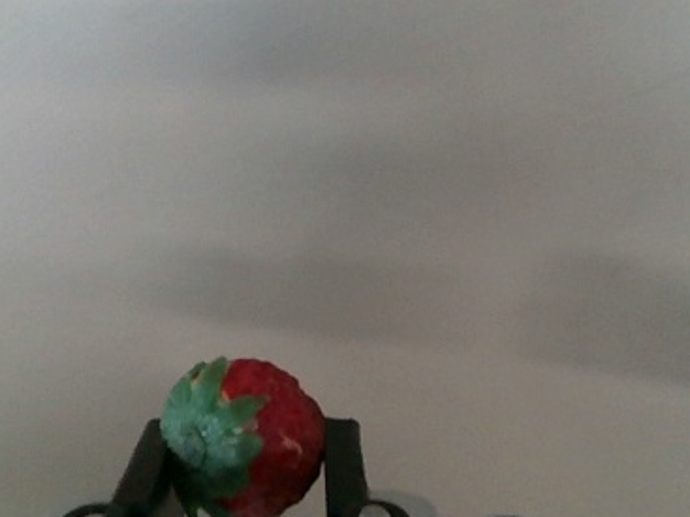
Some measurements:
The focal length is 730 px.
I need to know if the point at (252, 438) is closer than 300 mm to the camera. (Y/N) Y.
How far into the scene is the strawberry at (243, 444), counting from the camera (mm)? About 144 mm.
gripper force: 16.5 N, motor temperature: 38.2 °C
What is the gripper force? The gripper force is 16.5 N.
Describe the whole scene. Two dark gripper fingers at the bottom of the view hold a red strawberry with a green leafy top. Behind it is a plain, greyish-beige surface with soft, blurry shadows across it.
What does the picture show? A red strawberry with green leaves is held between two dark gripper fingers in front of a plain, pale surface.
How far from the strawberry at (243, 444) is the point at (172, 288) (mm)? About 154 mm.
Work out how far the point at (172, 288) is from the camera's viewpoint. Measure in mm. About 288 mm.
